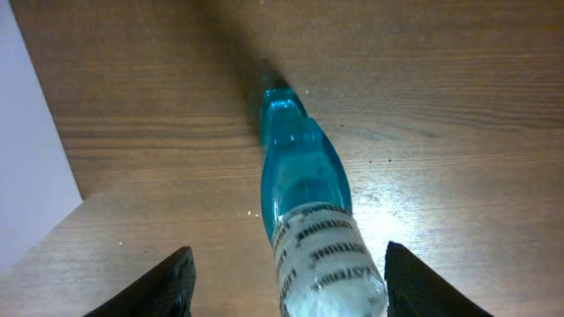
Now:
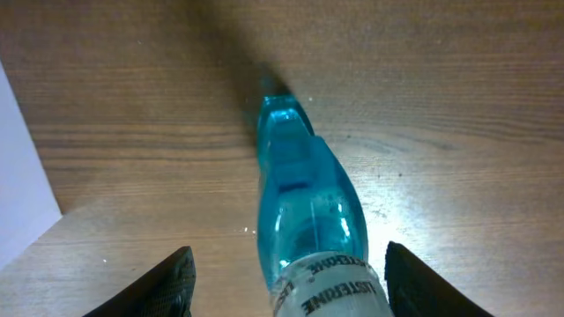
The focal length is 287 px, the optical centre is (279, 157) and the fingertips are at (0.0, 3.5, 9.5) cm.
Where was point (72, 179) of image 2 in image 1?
[92, 167]
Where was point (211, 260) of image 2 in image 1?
[217, 242]
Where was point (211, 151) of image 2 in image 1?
[217, 140]
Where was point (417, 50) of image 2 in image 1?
[402, 46]
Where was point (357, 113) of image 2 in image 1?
[349, 104]
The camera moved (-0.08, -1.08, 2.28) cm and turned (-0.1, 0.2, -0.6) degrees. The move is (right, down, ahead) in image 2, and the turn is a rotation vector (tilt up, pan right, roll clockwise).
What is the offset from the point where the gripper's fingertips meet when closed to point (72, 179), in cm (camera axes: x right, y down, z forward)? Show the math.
Same point in image 1: (92, 167)
Lens distortion: small
Corrected for the turn = (92, 167) rotated by (0.1, -0.2, 0.6) degrees = (90, 165)
Shift in x = 90 - 72 = 18 px
Pixels from centre = 90 - 279 = -189 px
Depth = (focal length × move right - pixels from centre × move ahead) / shift = (287 × (-0.08) - (-189) × 2.28) / 18 = (-22.96 - (-430.92)) / 18 = 407.96 / 18 = 22.7 cm
Right of the camera = (x - centre x) × depth / focal length = (72 - 279) × 22.7 / 287 = -16.4 cm
Down from the camera = (y - centre y) × depth / focal length = (179 - 157) × 22.7 / 287 = 1.7 cm
From the fingertips = (right, down, depth) - fingertips = (-16.4, 1.7, 22.7) - (0.0, 3.5, 9.5) = (-16.4, -1.8, 13.2) cm
Between the fingers? no
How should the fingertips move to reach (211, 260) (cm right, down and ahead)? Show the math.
Same point in image 1: (217, 242)
Lens distortion: small
Corrected for the turn = (217, 242) rotated by (0.1, -0.2, 0.6) degrees = (215, 241)
Shift in y = 241 - 260 = -19 px
Pixels from centre = 241 - 157 = 84 px
Depth = (focal length × move down - pixels from centre × move ahead) / shift = (287 × (-1.08) - 84 × 2.28) / (-19) = (-309.96 - 191.52) / (-19) = -501.48 / (-19) = 26.4 cm
Right of the camera = (x - centre x) × depth / focal length = (211 - 279) × 26.4 / 287 = -6.3 cm
Down from the camera = (y - centre y) × depth / focal length = (260 - 157) × 26.4 / 287 = 9.5 cm
From the fingertips = (right, down, depth) - fingertips = (-6.3, 9.5, 26.4) - (0.0, 3.5, 9.5) = (-6.3, 6.0, 16.9) cm
Between the fingers? no
